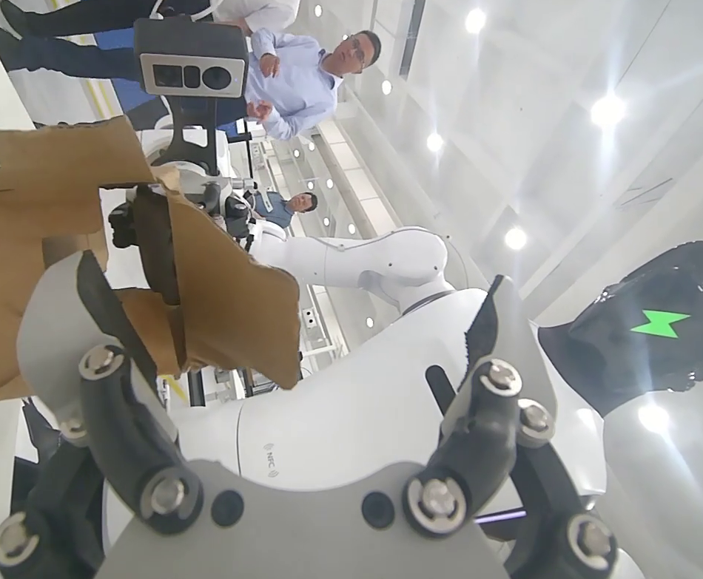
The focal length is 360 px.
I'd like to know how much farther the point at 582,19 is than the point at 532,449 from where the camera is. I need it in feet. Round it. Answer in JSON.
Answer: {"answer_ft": 9}
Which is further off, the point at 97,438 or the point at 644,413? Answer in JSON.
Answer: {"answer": "point at 644,413"}
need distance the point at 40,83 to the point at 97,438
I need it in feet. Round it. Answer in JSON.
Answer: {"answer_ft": 8}
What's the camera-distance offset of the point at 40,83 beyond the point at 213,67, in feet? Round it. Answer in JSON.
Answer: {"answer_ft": 5}
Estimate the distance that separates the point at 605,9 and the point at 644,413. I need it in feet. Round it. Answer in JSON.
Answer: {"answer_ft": 12}
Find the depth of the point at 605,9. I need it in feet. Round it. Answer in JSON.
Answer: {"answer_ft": 9}
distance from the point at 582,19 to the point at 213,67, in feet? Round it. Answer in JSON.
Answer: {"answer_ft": 13}
